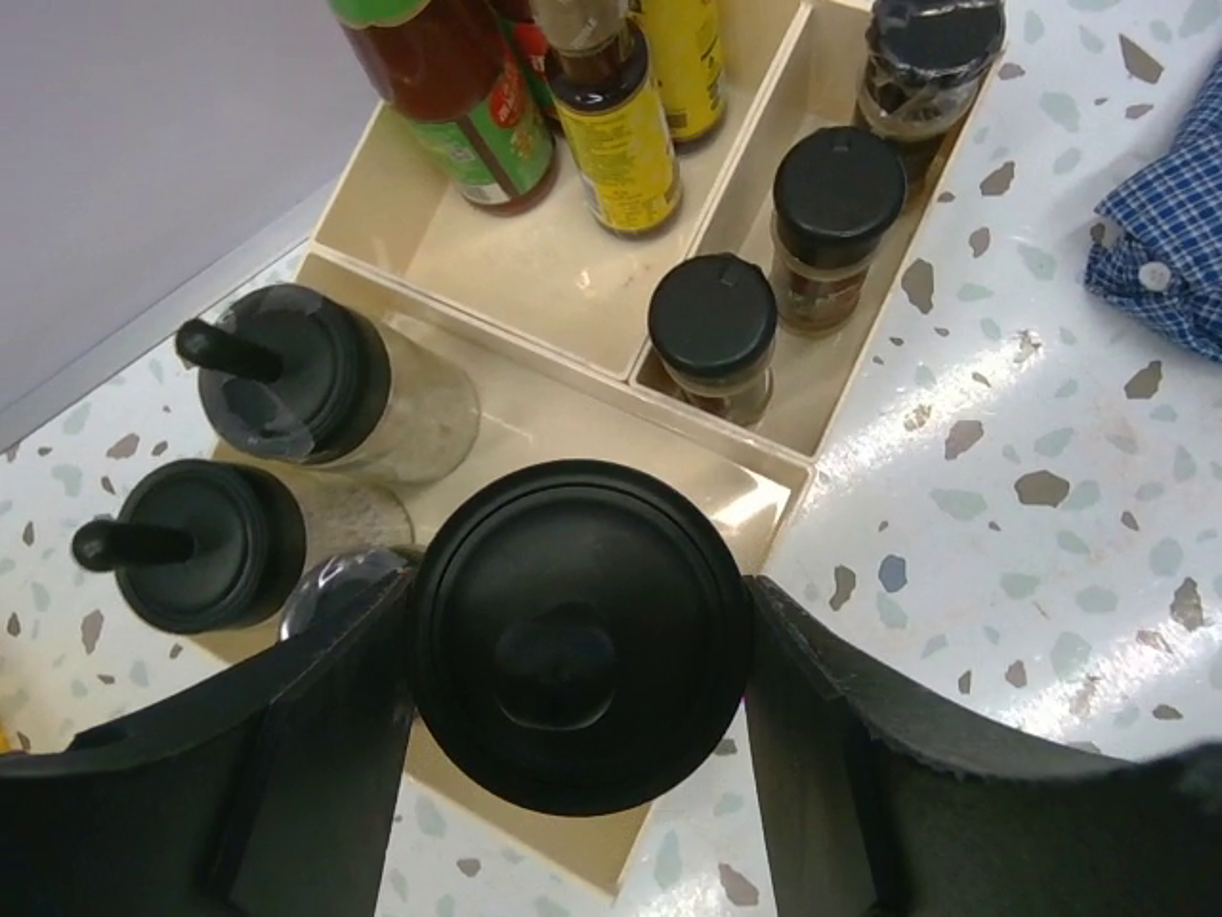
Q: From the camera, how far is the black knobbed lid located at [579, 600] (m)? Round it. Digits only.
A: 0.12
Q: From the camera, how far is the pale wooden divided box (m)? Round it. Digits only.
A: 0.36
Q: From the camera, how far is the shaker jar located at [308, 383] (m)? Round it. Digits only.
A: 0.25
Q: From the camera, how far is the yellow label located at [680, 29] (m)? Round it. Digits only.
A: 0.27
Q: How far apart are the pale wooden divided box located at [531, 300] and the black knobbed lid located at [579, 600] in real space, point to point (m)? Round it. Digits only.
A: 0.26
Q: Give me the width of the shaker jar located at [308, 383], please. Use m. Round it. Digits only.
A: 0.06
